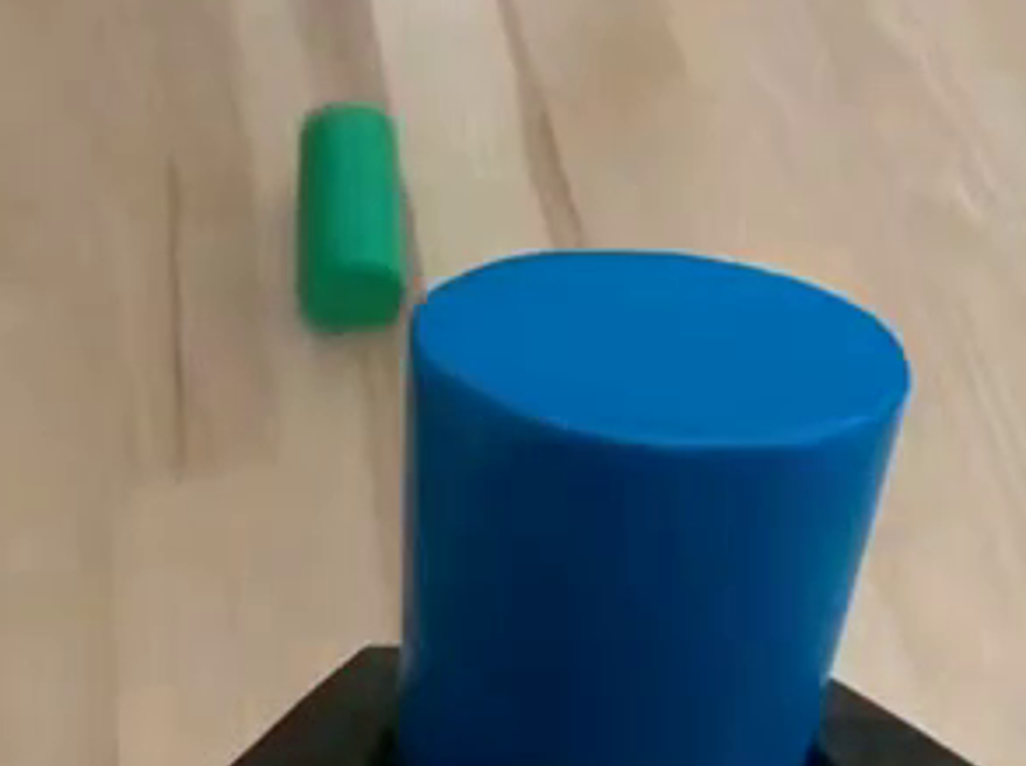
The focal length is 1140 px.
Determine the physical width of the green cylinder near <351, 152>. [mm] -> about 28 millimeters
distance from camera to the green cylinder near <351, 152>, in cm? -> about 32.2 centimeters
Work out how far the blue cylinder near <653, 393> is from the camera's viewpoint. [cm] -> about 6.5 centimeters
